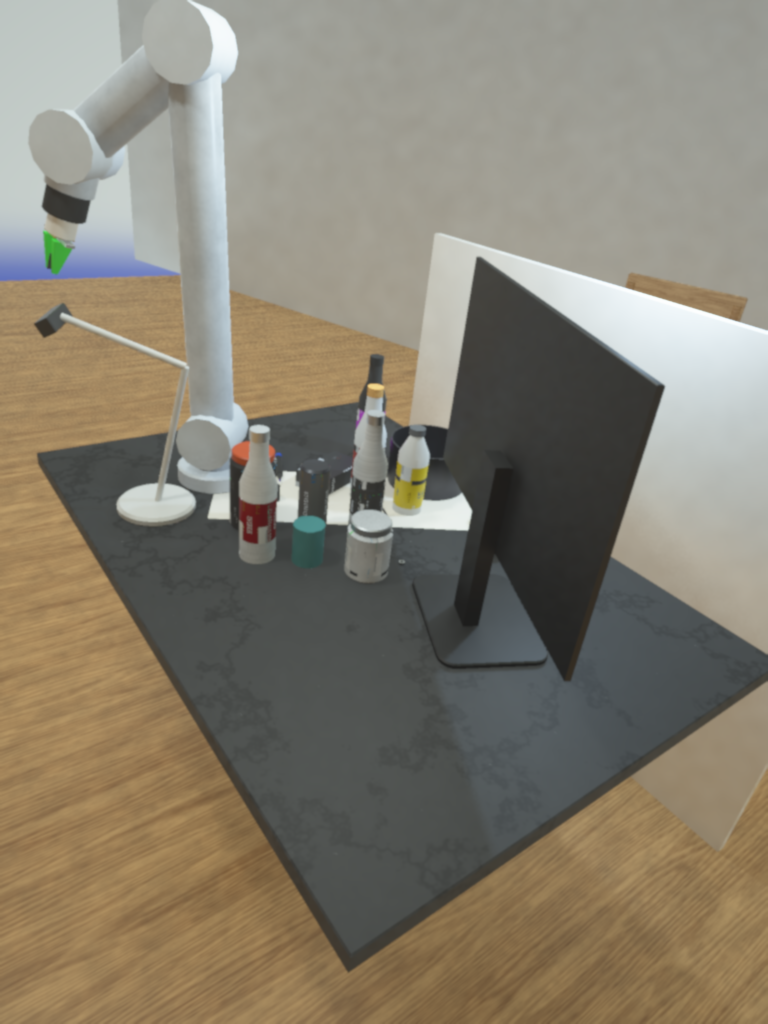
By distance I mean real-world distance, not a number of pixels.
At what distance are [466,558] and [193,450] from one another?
58.1 cm

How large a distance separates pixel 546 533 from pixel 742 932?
1042 millimetres

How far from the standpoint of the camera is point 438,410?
6.239ft

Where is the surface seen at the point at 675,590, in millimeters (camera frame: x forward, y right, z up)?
(1424, 592, -159)

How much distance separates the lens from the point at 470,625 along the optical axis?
42.01 inches

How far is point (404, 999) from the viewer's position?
1.171 metres

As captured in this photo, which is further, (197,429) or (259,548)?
(197,429)

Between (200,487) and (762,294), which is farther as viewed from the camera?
(762,294)

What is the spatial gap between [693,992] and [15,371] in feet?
11.490

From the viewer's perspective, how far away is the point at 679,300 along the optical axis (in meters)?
2.529

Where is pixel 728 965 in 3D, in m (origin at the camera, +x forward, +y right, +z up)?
(1.277, 0.628, -0.826)

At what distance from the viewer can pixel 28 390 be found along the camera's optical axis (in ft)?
10.474

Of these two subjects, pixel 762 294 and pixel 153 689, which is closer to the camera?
pixel 153 689

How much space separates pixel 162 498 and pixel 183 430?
13.2 centimetres

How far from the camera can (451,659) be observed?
39.29 inches

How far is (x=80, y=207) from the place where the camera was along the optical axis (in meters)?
1.172

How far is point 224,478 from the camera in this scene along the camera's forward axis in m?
1.341
